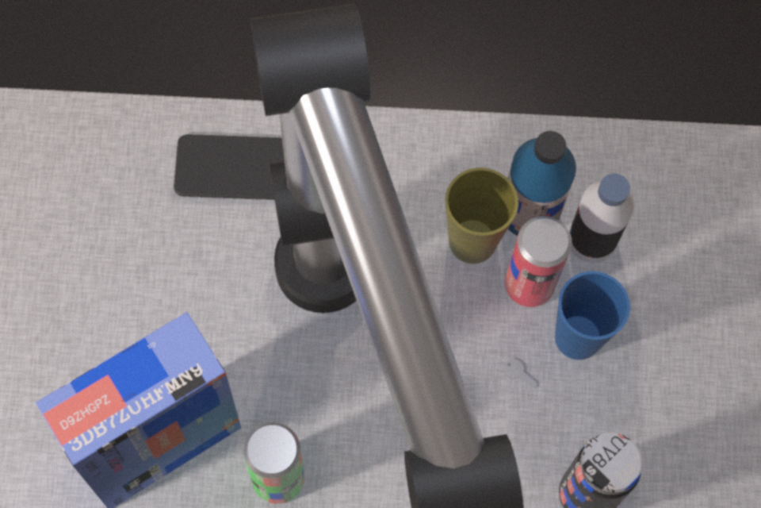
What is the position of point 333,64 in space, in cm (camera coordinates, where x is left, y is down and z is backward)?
(3.7, -14.7, -115.5)

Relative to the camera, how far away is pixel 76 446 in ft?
4.220

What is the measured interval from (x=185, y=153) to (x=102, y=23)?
93.1 cm

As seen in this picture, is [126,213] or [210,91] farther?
[210,91]

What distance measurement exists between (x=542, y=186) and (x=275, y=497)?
403mm

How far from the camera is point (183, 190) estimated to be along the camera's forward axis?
1592mm

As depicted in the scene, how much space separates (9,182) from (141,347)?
37.4 centimetres

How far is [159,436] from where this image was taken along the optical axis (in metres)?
1.364

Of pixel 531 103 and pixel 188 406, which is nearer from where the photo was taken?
pixel 188 406

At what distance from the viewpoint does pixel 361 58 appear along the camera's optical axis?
3.794 ft

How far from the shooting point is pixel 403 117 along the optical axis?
1.636 metres

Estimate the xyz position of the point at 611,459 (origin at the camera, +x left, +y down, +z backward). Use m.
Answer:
(-0.211, 0.187, -1.355)

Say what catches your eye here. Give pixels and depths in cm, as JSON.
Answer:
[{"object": "can", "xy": [274, 462], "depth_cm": 136.5}, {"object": "cup", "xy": [479, 212], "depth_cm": 157.3}]

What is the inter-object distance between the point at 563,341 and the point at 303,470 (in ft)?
0.962

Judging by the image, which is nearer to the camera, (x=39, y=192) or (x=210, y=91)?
(x=39, y=192)

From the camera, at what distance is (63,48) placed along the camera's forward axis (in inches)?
96.22

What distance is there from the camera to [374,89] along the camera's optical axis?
7.972 ft

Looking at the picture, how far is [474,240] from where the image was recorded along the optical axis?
148.7 centimetres
